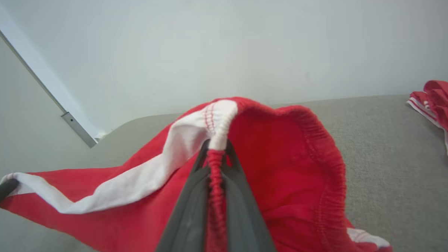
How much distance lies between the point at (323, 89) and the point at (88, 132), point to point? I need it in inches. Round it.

44

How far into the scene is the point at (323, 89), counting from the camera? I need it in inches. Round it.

18

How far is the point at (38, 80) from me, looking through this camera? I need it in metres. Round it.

0.83

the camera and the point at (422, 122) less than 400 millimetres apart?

yes

